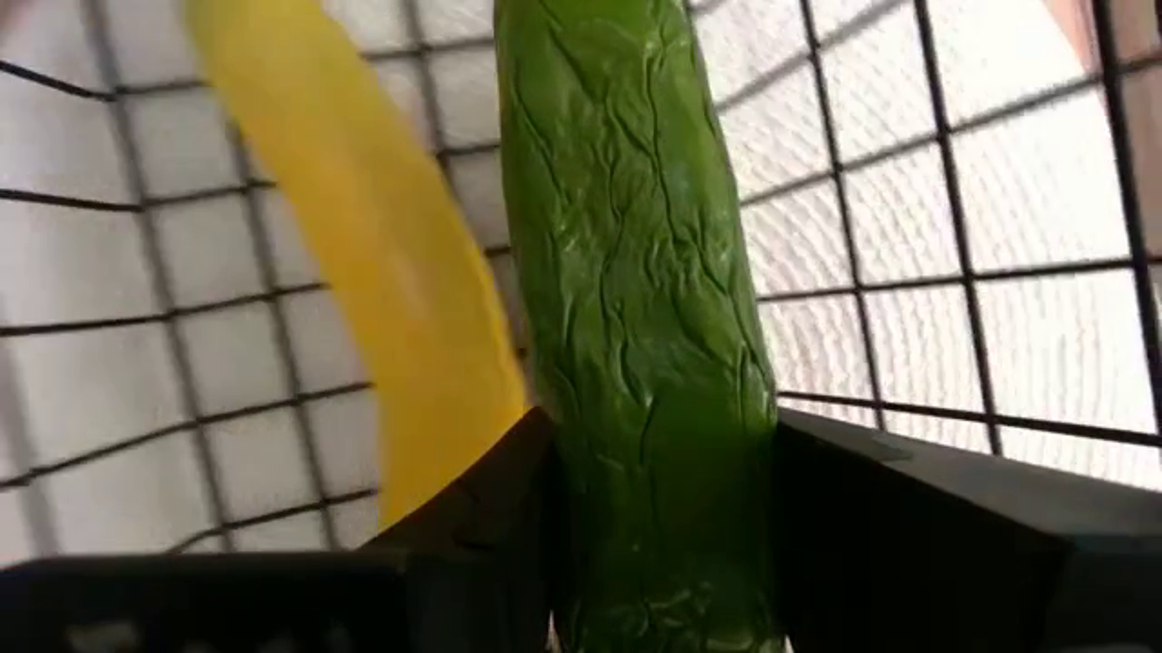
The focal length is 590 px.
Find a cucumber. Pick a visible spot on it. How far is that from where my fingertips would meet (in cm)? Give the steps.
Where the fingertips would meet: pixel (648, 426), depth ≈ 10.9 cm
Cucumber: pixel (656, 387), depth ≈ 7.9 cm
Ahead = object depth - fingertip depth = 7.9 - 10.9 = -3.0 cm
Right of the fingertips ≈ -0.2 cm
Down from the fingertips ≈ -1.0 cm
Distance = sqrt(ahead^2 + right^2 + down^2) = sqrt((-3.0)^2 + (-0.2)^2 + (-1.0)^2) = 3.2 cm
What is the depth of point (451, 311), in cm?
14.9
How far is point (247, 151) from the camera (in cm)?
14.9
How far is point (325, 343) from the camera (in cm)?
15.3
